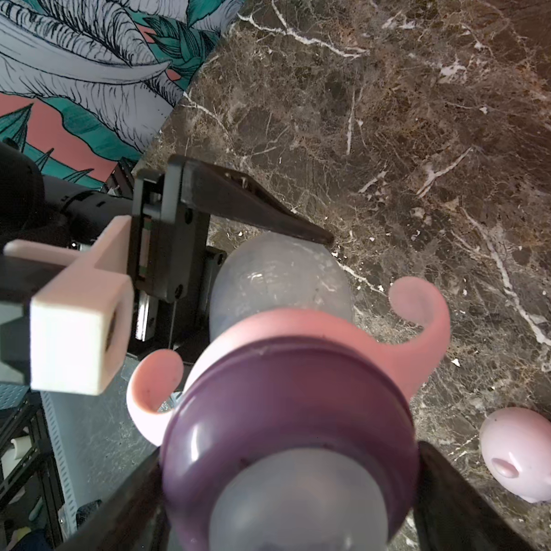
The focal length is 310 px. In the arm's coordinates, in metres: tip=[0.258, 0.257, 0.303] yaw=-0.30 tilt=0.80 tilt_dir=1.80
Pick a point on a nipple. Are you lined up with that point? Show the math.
Nipple: at (300, 505)
Going straight down, the gripper lands at: (289, 459)
Error right in the image ≈ 0.016 m
Error up in the image ≈ 0.001 m
Image right, in the arm's axes = (cos(yaw), sin(yaw)) = (cos(-0.30), sin(-0.30)) = (0.955, -0.296)
Image up, in the arm's axes = (-sin(yaw), cos(yaw)) = (0.296, 0.955)
Move = error right × image right + error up × image up = 0.016 × (0.955, -0.296) + 0.001 × (0.296, 0.955) = (0.016, -0.004) m
Goal = tip + move = (0.258, 0.257) + (0.016, -0.004) = (0.274, 0.253) m
Length of the move = √(0.016² + (-0.004)²) = 0.016 m
Lined up (within 0.02 m)? 0.016 < 0.02, so yes
